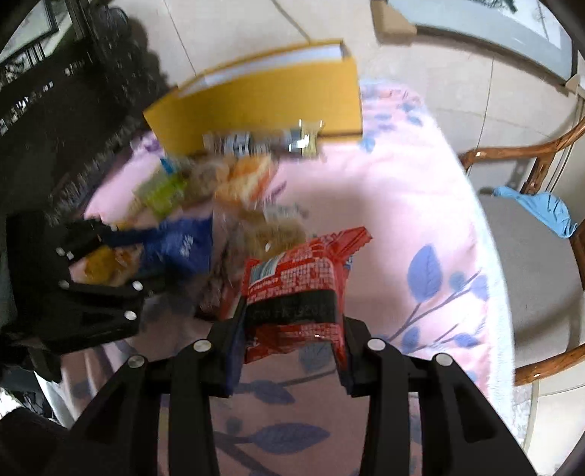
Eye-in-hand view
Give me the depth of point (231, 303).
7.3 inches.

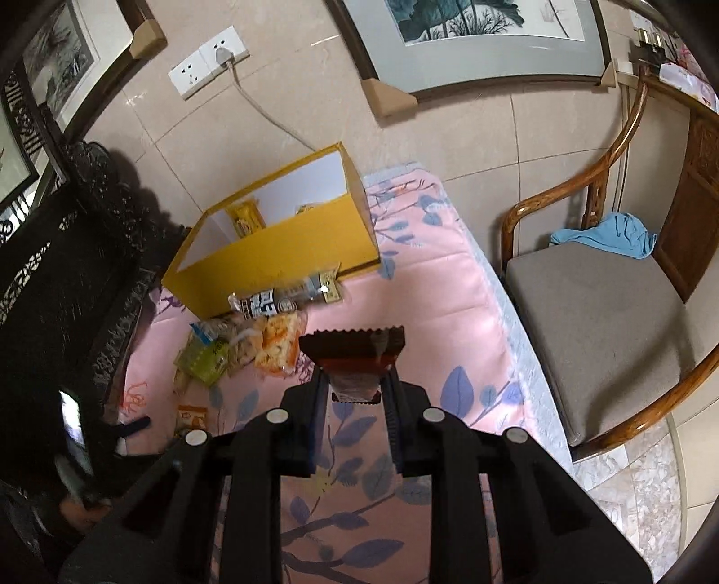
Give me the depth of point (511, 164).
22.4 inches.

